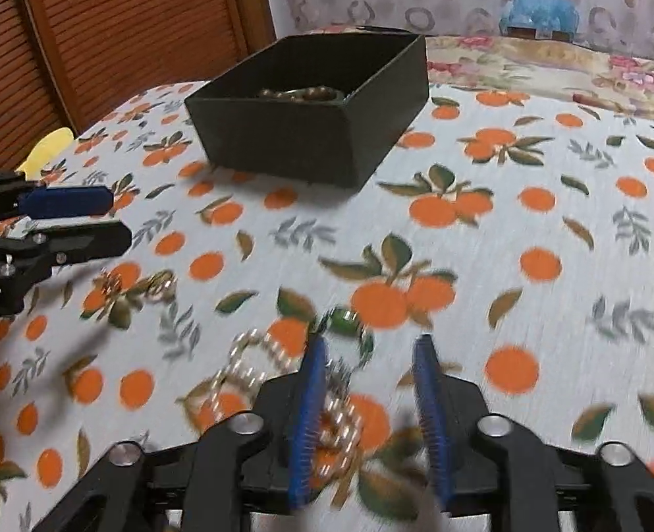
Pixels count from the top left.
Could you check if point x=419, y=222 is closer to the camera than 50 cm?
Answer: Yes.
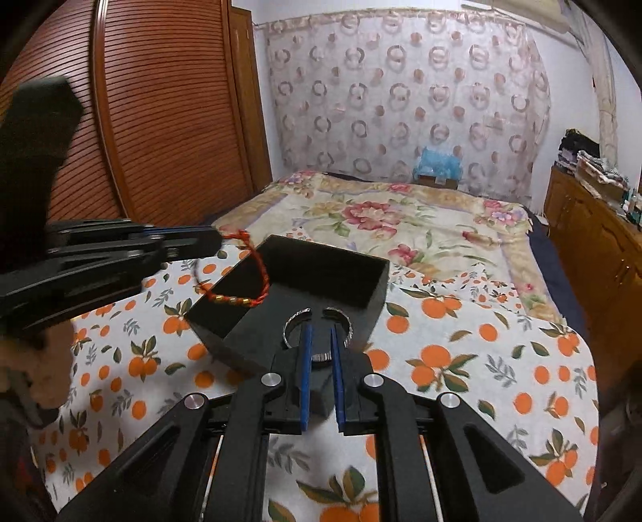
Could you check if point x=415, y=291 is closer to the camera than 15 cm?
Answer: No.
